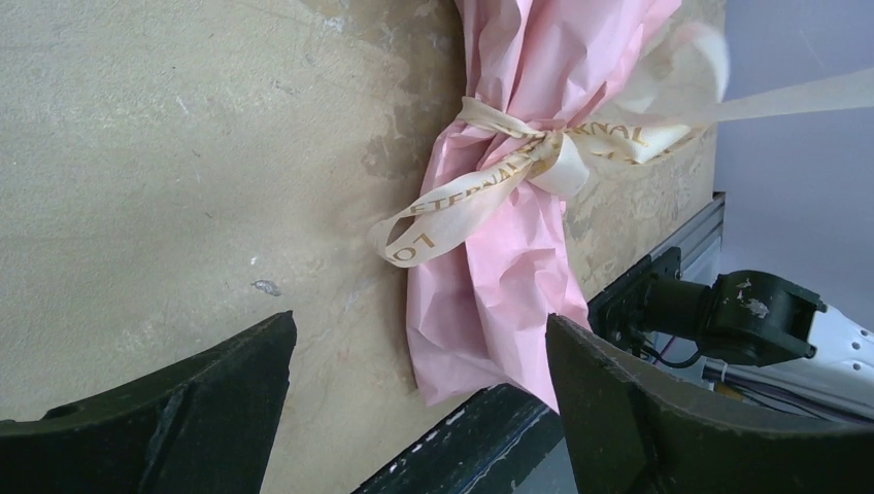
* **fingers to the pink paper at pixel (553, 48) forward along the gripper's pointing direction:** 5.7 inches
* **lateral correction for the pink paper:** right
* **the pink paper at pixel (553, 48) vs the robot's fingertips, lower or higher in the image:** higher
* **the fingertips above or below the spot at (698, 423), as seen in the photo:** above
